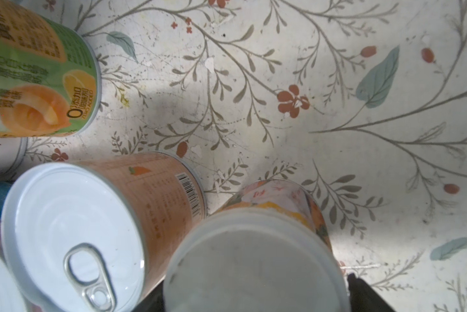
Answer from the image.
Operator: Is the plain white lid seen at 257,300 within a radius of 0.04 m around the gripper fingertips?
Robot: Yes.
